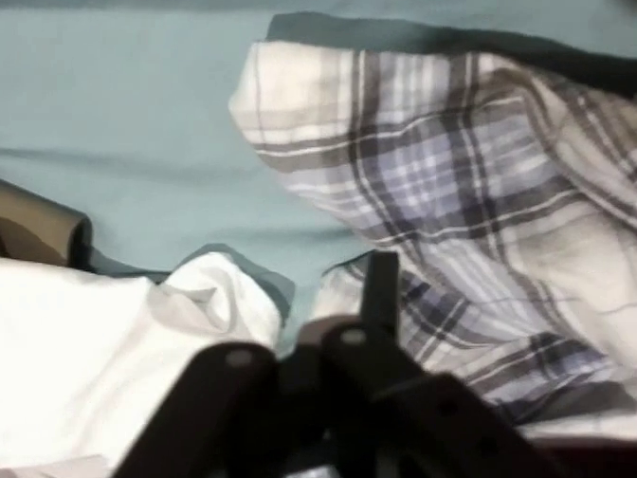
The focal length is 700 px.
Prompt: Give me the depth of point <538, 152>. Report lengths in centimeters. Leave out the unit.
Response: 27.3

Prompt: Give me the depth of point <584, 137>. Report lengths in centimeters. Leave out the unit.
Response: 26.8

Prompt: Give me the depth of point <172, 435>. Report lengths in centimeters. Leave out the unit.
Response: 10.0

Prompt: Give me the depth of point <466, 92>. Report lengths in centimeters. Leave out the unit.
Response: 29.0

